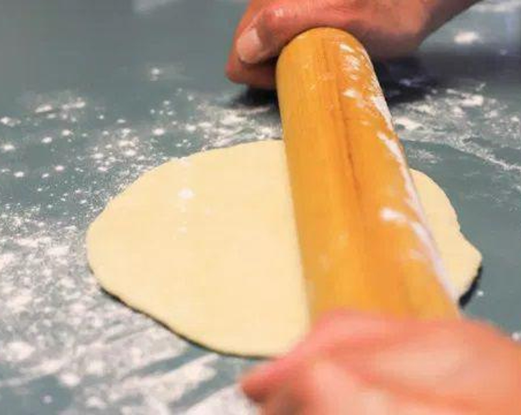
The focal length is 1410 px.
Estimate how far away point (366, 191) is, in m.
0.51
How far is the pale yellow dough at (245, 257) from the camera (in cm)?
54.7
